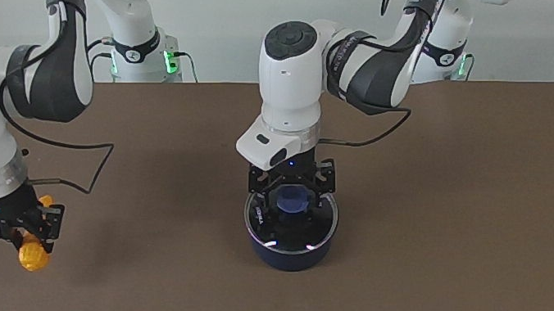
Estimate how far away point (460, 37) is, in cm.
126.8
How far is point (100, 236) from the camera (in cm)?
98.6
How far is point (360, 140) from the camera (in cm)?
113.9
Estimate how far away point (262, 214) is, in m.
0.908
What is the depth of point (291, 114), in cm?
69.5
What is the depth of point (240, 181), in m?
1.069
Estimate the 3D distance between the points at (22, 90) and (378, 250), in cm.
66.8
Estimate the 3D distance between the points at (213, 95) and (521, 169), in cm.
71.9
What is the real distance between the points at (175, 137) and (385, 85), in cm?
60.4
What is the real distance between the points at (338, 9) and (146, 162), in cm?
106.4
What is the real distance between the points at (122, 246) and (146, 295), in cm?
11.6
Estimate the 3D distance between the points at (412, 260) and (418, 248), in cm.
2.9
